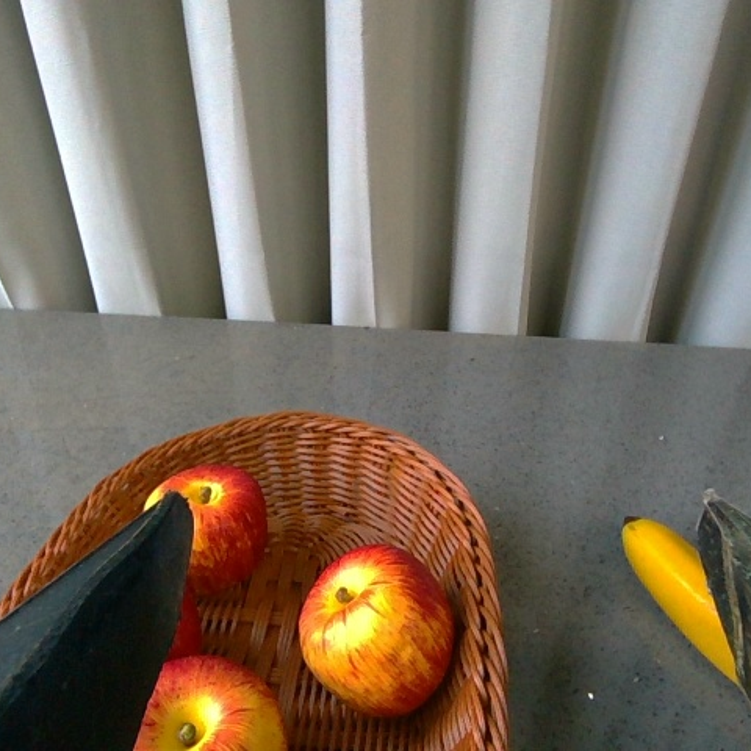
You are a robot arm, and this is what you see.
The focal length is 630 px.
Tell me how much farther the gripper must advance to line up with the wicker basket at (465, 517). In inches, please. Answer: 7.1
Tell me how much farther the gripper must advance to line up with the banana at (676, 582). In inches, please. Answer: 7.0
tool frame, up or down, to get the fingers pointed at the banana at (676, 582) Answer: down
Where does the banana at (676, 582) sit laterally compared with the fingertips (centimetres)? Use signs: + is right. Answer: +16.2
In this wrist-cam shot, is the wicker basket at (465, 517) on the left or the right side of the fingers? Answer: right
